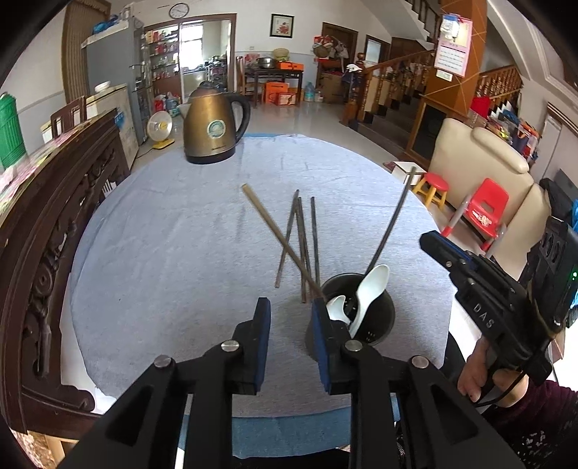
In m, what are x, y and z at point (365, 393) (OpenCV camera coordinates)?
(0.022, 0.042, 0.052)

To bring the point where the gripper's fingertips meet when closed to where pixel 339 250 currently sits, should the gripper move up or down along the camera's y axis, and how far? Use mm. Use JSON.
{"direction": "up", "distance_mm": 30}

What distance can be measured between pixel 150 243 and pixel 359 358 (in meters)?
0.412

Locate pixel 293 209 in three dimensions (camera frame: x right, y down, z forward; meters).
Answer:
(0.009, -0.077, 0.447)

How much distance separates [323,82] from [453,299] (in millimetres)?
5130

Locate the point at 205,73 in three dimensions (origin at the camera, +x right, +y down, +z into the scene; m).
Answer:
(-1.719, -3.578, 3.252)

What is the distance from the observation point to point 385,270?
199mm

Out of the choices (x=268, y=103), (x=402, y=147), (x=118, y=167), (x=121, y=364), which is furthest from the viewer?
(x=268, y=103)

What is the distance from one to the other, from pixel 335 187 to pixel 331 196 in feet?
0.152

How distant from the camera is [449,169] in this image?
1.457m

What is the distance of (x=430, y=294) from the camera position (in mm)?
331

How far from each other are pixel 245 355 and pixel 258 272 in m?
0.267

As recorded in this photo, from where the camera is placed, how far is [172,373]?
6.0cm

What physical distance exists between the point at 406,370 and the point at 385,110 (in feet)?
12.252

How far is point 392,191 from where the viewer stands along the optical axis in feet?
1.793

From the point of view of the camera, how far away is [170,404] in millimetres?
50

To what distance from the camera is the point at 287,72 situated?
305.8 cm

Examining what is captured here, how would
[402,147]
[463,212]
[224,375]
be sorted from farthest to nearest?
[402,147] → [463,212] → [224,375]

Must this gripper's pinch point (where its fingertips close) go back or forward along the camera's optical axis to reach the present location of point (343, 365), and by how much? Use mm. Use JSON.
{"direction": "back", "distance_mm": 63}

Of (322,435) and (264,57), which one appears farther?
(264,57)

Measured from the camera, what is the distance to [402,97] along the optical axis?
264.1cm

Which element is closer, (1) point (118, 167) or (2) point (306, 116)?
(1) point (118, 167)

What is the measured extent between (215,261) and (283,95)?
418.4 cm

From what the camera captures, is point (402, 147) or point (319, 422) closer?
point (319, 422)

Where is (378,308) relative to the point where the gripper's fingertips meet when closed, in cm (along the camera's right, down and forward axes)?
(9.7, 3.1, 8.8)

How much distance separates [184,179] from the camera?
20.12 inches

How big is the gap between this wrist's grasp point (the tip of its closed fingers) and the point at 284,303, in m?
0.183
